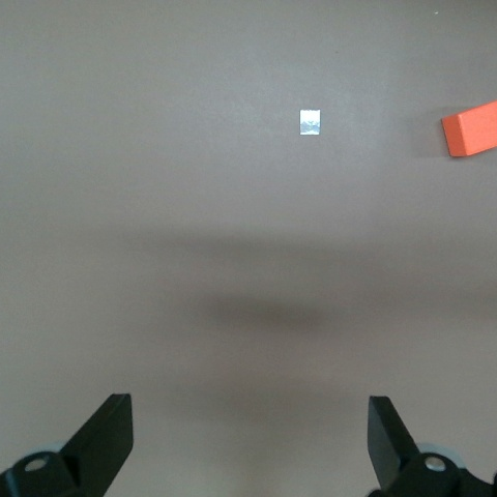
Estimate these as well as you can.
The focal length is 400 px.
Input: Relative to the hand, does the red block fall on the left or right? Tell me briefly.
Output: Easy: right.
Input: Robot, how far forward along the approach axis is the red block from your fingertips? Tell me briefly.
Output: Roughly 305 mm.
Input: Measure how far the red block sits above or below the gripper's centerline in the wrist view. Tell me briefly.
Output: Looks like 176 mm up.
